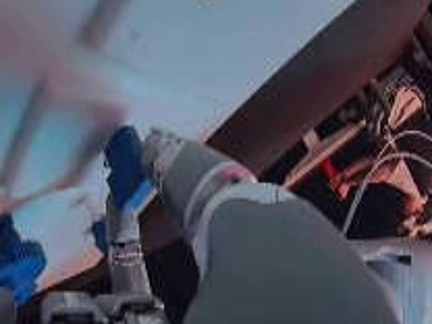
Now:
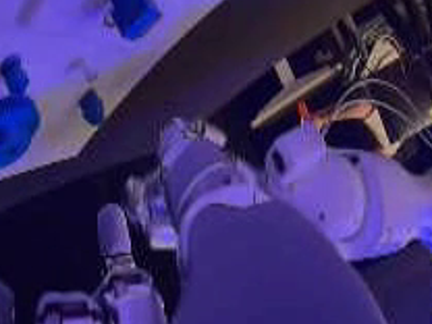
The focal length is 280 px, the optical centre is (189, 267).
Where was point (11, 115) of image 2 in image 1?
[10, 266]
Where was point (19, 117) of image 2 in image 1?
[20, 266]
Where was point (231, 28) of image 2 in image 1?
[252, 125]
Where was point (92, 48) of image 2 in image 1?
[94, 185]
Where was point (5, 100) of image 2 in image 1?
[3, 251]
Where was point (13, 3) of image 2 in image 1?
out of view
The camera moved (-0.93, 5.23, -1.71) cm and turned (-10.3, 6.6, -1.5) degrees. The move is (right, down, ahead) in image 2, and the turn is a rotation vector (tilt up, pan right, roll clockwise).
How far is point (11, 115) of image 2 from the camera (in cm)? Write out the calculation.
Same point in image 1: (10, 266)
Lens distortion: too large to triangulate
Depth by eye ≈ 15.6 cm
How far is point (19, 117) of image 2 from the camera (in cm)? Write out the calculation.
Same point in image 1: (20, 266)
Lens distortion: too large to triangulate
Depth by eye ≈ 16.3 cm
